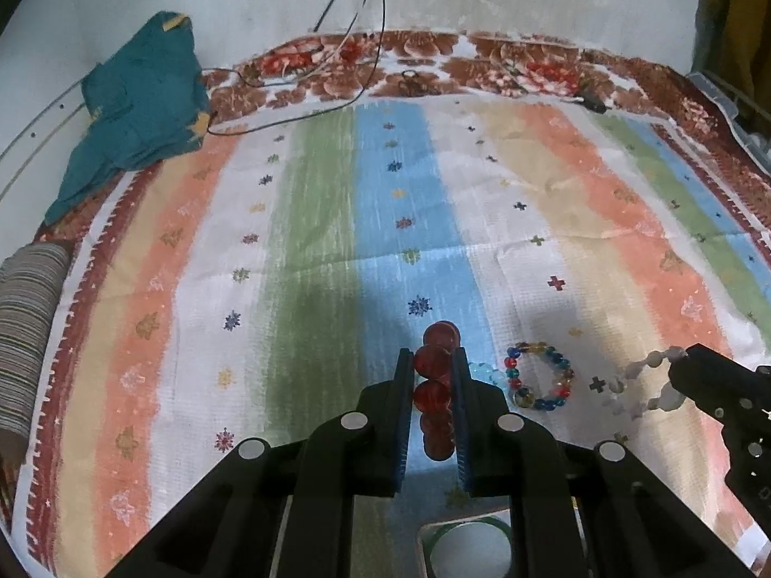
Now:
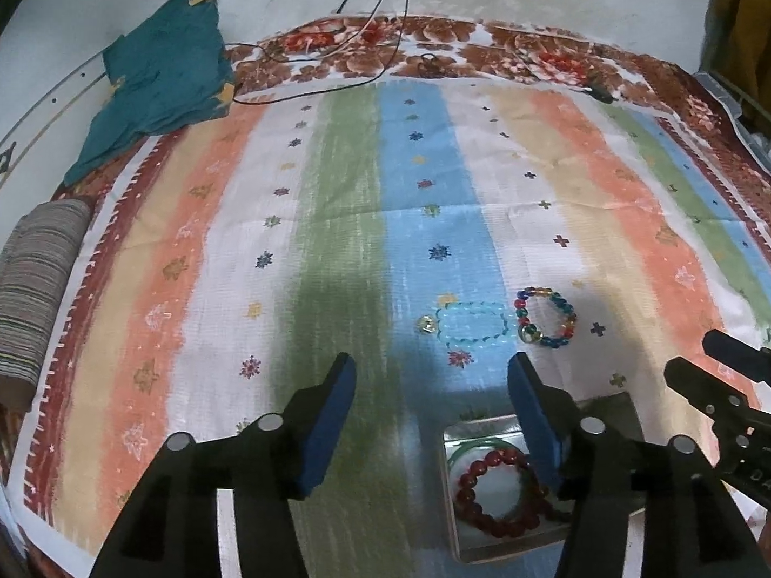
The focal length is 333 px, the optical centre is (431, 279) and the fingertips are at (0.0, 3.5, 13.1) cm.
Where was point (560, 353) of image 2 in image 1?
[555, 415]
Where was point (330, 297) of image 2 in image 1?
[301, 363]
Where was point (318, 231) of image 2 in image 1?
[288, 285]
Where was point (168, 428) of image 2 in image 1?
[152, 498]
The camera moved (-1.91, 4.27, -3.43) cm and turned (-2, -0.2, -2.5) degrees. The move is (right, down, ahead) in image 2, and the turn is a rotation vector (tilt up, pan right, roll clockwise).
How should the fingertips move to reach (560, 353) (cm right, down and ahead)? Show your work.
Same point in image 1: (555, 415)
Lens distortion: too large to triangulate
Depth ≈ 28.9 cm
Right of the camera ≈ 12.0 cm
Down from the camera ≈ 6.9 cm
From the fingertips = (right, down, depth) - fingertips = (12.0, 6.9, 28.9) - (0.0, 3.5, 13.1) = (12.0, 3.4, 15.8) cm
Is that point where the fingertips would close? no
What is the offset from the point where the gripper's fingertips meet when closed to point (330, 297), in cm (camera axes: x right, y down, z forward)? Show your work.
Same point in image 1: (301, 363)
Lens distortion: too large to triangulate
Depth ≈ 30.4 cm
Right of the camera ≈ -9.5 cm
Down from the camera ≈ 1.7 cm
From the fingertips = (right, down, depth) - fingertips = (-9.5, 1.7, 30.4) - (0.0, 3.5, 13.1) = (-9.5, -1.8, 17.3) cm
Is that point where the fingertips would close? no
